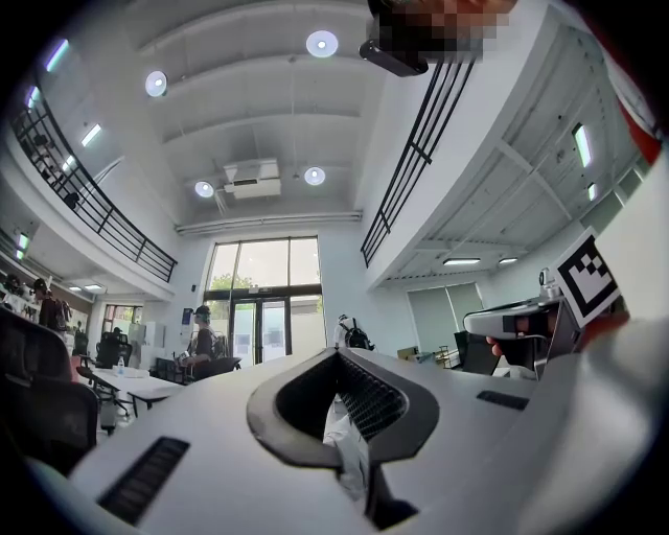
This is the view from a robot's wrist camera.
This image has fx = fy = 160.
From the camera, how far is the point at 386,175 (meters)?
about 3.101 meters
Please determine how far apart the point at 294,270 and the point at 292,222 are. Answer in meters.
about 1.525 meters
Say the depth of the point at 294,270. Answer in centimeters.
about 462.3 centimeters
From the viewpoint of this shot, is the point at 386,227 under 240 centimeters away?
no
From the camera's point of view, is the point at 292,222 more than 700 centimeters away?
no
